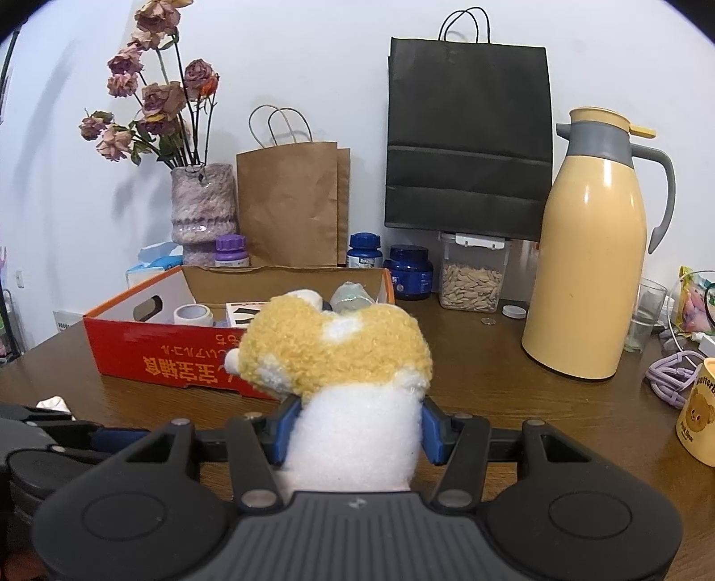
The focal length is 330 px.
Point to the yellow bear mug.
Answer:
(700,412)

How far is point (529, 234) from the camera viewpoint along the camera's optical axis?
437 mm

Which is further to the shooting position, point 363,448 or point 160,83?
point 160,83

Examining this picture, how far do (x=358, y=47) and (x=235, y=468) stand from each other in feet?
2.239

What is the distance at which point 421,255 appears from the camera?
1.795ft

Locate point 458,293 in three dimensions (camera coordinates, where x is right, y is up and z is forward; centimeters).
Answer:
(15.7, 4.6, 50.7)

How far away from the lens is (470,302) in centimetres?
51.0

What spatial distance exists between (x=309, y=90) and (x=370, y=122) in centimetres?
14.1

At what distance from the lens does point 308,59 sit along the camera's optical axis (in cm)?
49.0

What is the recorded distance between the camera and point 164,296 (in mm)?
420

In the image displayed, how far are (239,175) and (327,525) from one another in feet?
2.105

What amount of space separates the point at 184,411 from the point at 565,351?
396 millimetres

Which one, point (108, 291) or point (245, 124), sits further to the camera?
point (108, 291)

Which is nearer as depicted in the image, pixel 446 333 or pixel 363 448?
pixel 363 448

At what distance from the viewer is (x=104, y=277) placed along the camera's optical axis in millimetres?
778

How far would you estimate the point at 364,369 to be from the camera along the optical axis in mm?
126

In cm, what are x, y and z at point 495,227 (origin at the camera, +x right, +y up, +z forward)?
(20.2, 14.0, 44.5)

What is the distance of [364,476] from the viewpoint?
0.316ft
